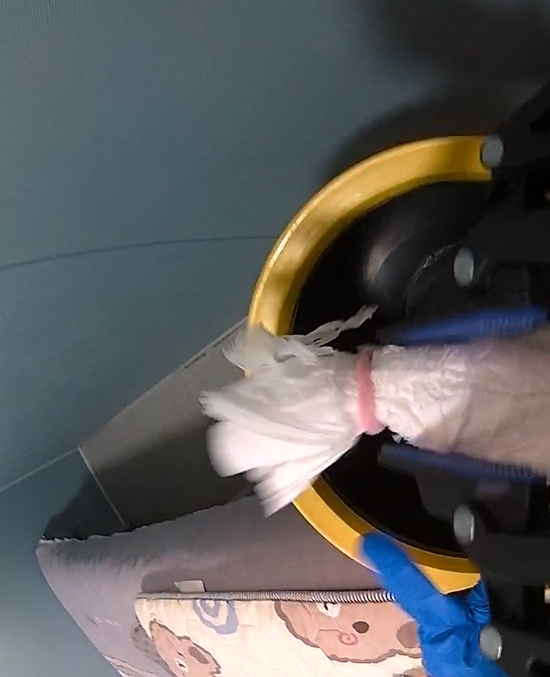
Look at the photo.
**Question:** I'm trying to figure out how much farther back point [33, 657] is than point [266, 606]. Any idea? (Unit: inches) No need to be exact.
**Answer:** Around 22 inches

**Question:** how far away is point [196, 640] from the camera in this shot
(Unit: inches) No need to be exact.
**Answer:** Around 18 inches

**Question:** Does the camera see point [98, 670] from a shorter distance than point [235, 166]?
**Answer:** No

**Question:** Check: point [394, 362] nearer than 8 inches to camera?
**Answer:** Yes

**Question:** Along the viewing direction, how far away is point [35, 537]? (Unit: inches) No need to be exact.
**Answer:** Around 48 inches

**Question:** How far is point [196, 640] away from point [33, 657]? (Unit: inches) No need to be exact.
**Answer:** Around 48 inches

